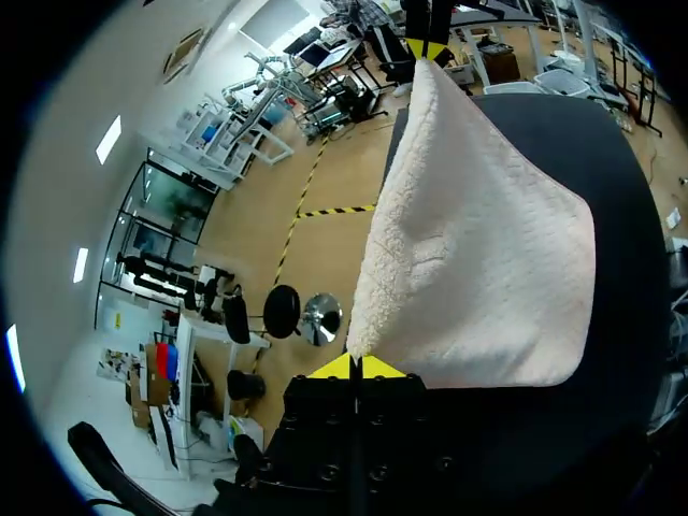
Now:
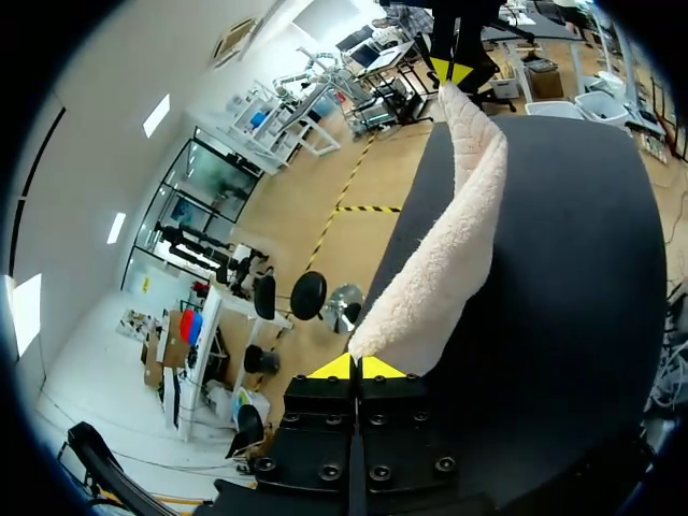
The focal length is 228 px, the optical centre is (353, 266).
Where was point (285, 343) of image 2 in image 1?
[265, 363]
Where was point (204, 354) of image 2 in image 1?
[186, 386]
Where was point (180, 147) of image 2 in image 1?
[134, 172]
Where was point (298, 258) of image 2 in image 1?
[264, 273]
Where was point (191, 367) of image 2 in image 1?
[176, 403]
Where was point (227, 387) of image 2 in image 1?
[216, 417]
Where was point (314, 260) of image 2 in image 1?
[281, 273]
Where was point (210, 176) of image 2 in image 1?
[167, 199]
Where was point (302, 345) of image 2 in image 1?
[284, 363]
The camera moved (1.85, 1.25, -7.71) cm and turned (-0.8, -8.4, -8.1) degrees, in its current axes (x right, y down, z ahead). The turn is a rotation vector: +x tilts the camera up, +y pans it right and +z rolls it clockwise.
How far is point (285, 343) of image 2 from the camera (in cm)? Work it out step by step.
In image 1: (265, 363)
Lens distortion: too large to triangulate
Depth by eye ≈ 178.7 cm
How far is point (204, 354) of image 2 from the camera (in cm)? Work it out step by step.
In image 1: (186, 386)
Lens distortion: too large to triangulate
Depth by eye ≈ 131.5 cm
